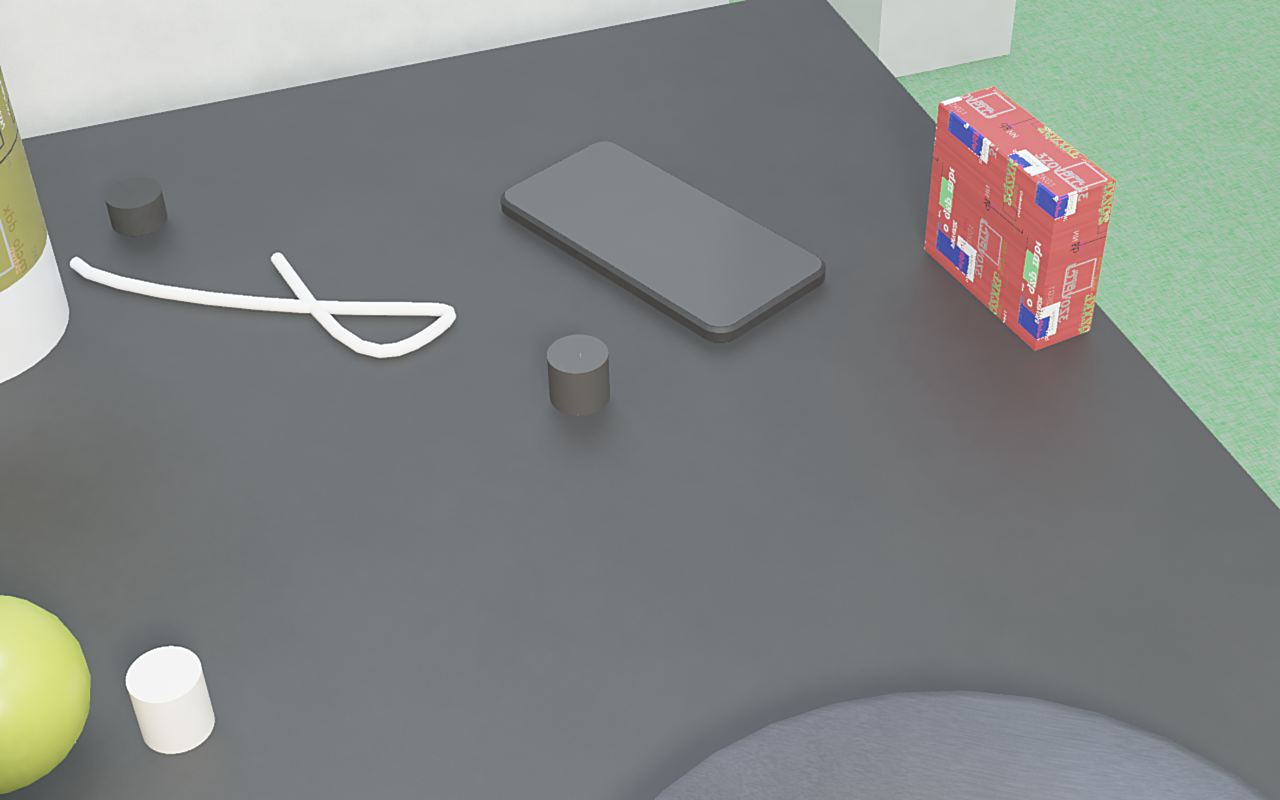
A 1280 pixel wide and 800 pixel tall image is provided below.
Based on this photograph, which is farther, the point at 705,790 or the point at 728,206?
the point at 728,206

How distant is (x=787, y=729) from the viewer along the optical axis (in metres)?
0.57

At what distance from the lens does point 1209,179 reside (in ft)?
7.85

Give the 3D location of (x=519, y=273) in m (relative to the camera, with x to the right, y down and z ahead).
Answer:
(-0.052, -0.055, 0.792)

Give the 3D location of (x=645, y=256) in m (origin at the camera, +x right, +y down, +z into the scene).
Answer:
(0.002, -0.062, 0.786)

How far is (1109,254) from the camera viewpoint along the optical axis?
227.3 cm

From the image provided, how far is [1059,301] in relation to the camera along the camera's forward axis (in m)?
0.73

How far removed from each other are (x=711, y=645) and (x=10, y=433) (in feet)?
0.97

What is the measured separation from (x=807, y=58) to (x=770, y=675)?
40.8 centimetres

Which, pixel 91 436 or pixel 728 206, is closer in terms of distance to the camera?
pixel 91 436

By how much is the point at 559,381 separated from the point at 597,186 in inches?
5.75

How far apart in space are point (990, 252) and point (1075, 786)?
26.0 cm

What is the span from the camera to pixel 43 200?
2.767 ft

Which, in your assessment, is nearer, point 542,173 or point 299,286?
point 299,286

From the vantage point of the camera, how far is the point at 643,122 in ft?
2.90

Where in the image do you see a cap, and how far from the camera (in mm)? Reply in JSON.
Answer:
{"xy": [170, 699], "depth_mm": 582}

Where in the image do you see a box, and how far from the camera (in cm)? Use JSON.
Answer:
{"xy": [1017, 216], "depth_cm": 72.4}

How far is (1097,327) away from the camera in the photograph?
75.5cm

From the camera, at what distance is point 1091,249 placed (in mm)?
722
